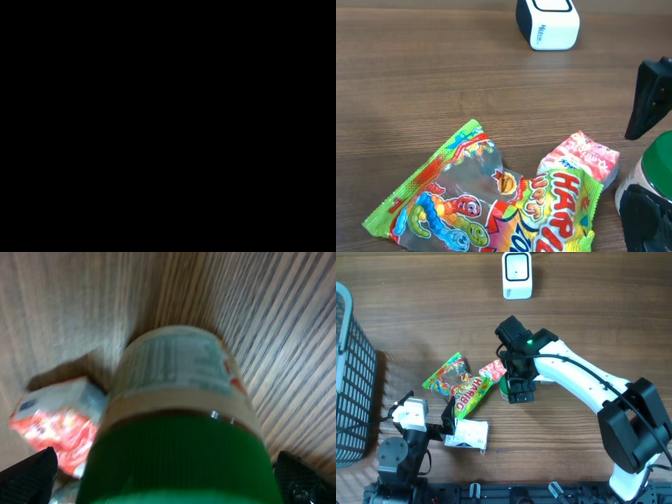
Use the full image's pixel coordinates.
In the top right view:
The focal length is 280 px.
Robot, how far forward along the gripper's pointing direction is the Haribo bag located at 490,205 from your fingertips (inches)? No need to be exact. 3 in.
